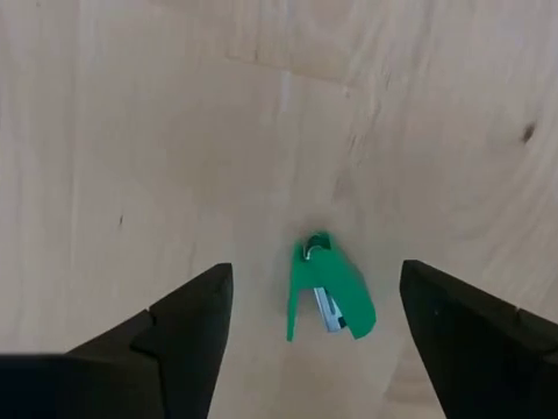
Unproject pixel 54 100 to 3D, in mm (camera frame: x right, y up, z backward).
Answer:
(-75, 36, -126)

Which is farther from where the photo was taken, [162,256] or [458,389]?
[162,256]

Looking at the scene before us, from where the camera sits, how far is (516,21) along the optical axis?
116 millimetres

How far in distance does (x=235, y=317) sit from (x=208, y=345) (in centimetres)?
7.4

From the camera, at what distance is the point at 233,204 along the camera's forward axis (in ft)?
0.451

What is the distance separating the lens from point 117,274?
0.148m

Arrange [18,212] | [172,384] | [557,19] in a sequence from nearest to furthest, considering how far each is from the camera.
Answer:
[172,384], [557,19], [18,212]

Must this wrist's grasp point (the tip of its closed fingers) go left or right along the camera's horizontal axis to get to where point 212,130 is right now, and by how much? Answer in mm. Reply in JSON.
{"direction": "left", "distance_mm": 34}

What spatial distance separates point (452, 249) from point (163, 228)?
110 millimetres

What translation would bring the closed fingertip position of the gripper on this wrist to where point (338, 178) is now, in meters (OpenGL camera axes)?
(0.010, 0.030, -0.025)

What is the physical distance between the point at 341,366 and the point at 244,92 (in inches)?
4.68

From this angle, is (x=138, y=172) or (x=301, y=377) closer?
(x=138, y=172)

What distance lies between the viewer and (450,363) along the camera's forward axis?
80 mm

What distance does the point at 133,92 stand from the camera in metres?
0.125

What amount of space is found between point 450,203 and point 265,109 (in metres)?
0.074

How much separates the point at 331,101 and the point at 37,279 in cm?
13.2

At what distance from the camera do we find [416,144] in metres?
0.129

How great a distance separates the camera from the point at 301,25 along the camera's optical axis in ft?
0.384

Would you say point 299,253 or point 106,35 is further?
point 299,253

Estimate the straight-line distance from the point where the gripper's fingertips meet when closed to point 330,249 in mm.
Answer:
26

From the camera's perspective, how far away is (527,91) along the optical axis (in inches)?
4.85

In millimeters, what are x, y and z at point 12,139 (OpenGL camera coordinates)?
(-93, 24, -130)

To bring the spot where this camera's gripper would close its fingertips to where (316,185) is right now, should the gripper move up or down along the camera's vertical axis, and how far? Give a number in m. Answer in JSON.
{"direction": "up", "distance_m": 0.028}

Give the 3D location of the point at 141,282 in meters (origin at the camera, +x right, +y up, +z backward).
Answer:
(-0.055, -0.029, -0.149)

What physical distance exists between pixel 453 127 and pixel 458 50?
0.079 feet

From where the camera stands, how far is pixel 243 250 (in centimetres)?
14.4

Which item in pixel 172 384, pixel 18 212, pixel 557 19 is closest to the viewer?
pixel 172 384
